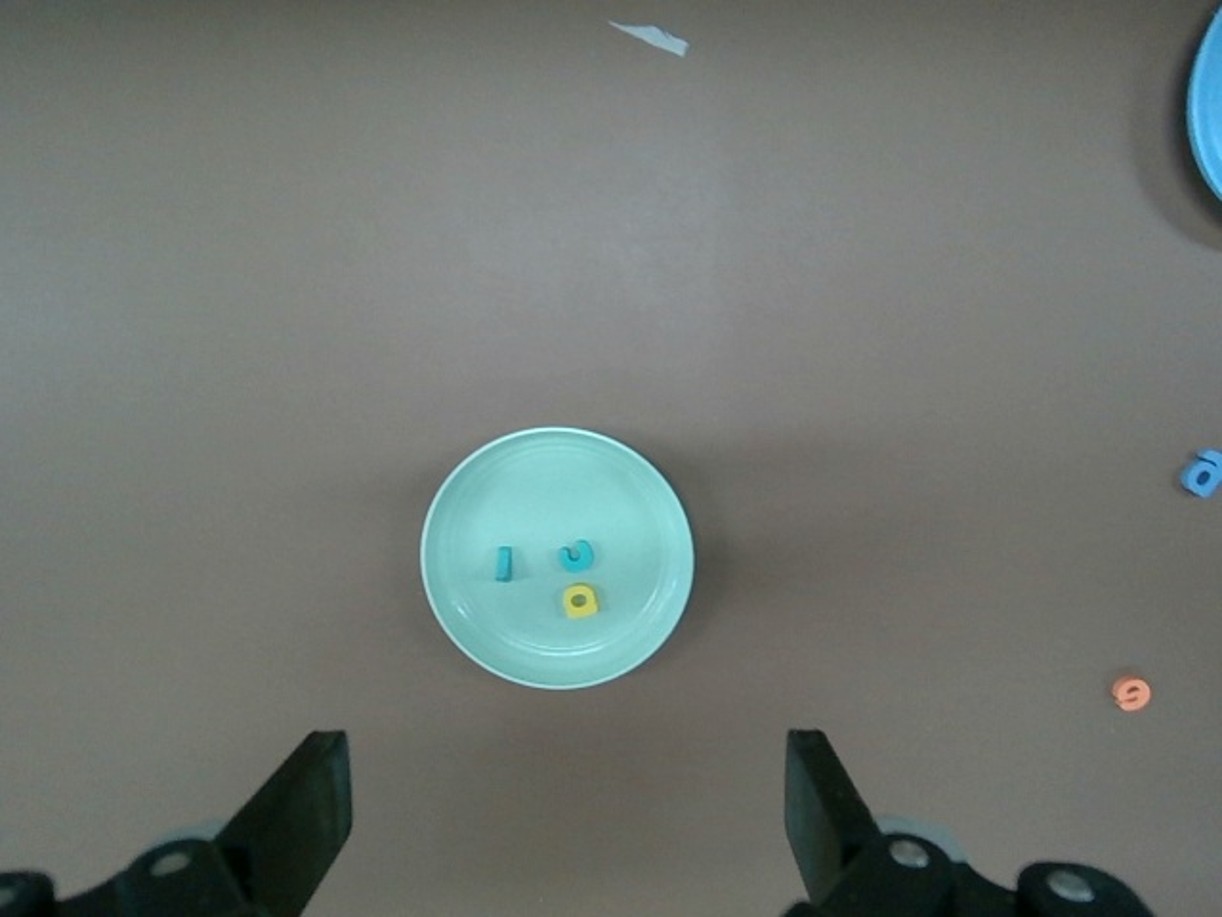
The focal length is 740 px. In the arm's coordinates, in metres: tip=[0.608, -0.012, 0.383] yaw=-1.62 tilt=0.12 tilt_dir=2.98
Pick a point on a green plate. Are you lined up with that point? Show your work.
Green plate: at (548, 488)
Spot straight below the gripper: (608, 449)
Error right in the image ≈ -0.046 m
Error up in the image ≈ -0.031 m
Image right, in the arm's axes = (cos(yaw), sin(yaw)) = (cos(-1.62), sin(-1.62)) = (-0.049, -0.999)
Image up, in the arm's axes = (-sin(yaw), cos(yaw)) = (0.999, -0.049)
Move = error right * image right + error up * image up = -0.046 * (-0.049, -0.999) + (-0.031) * (0.999, -0.049) = (-0.029, 0.047) m
Goal = tip + move = (0.608, -0.012) + (-0.029, 0.047) = (0.579, 0.035) m
Length of the move = sqrt((-0.029)^2 + 0.047^2) = 0.055 m
Lined up (within 0.02 m)? 0.055 >= 0.02, so no
